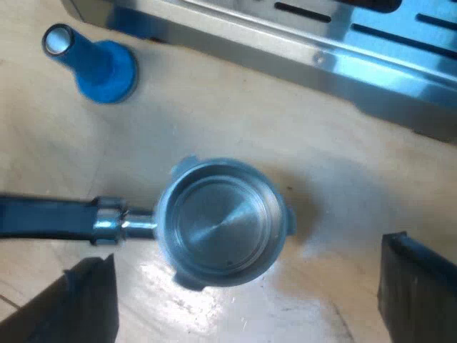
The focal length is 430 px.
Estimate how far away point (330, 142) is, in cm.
30.8
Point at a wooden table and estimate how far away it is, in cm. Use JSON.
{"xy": [213, 121], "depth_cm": 33.0}
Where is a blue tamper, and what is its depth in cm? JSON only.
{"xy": [96, 65], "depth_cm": 31.4}
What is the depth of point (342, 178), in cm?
30.3
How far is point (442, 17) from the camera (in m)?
0.242
